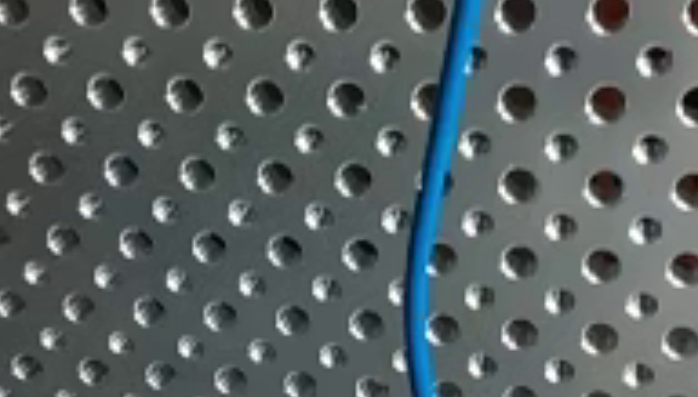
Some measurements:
Query: Give me the depth of point <481, 81>.
[a] 142mm
[b] 422mm
[c] 245mm
[d] 83mm
Result: c
Query: Distance of point <350, 271> from the lens?
[a] 58mm
[b] 97mm
[c] 163mm
[d] 273mm
Result: d
Query: Tell me the distance from the camera to point <459, 289>.
[a] 266mm
[b] 486mm
Result: a
